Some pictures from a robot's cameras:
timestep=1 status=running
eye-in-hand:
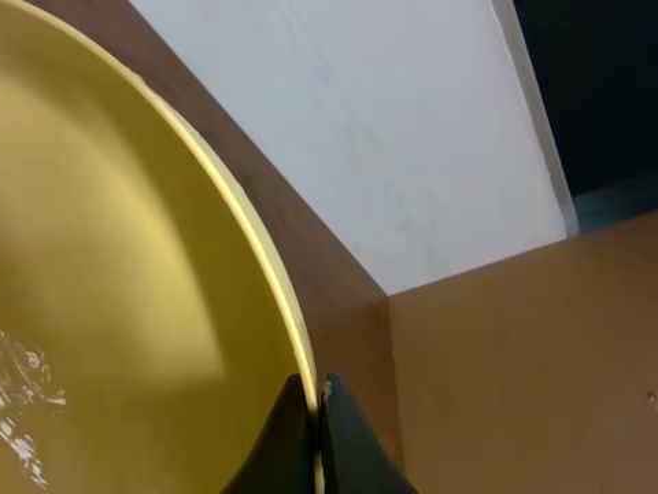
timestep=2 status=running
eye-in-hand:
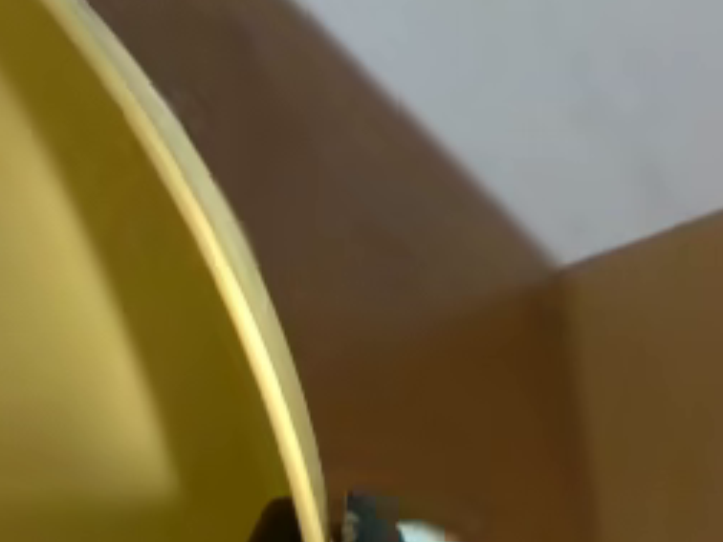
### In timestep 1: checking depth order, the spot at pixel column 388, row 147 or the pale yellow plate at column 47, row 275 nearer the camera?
pale yellow plate at column 47, row 275

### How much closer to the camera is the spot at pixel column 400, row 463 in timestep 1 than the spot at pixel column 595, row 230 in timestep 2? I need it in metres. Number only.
0.167

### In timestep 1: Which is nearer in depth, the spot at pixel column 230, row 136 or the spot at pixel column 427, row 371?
spot at pixel column 230, row 136

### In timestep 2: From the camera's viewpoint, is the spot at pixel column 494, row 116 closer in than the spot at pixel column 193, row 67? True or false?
False

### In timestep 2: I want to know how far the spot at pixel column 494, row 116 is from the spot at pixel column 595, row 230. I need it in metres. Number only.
0.185

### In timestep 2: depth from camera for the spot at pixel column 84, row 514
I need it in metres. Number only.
0.120

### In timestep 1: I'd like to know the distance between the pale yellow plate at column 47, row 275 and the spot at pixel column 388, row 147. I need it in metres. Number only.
0.587

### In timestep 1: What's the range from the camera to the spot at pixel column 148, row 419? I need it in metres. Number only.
0.126

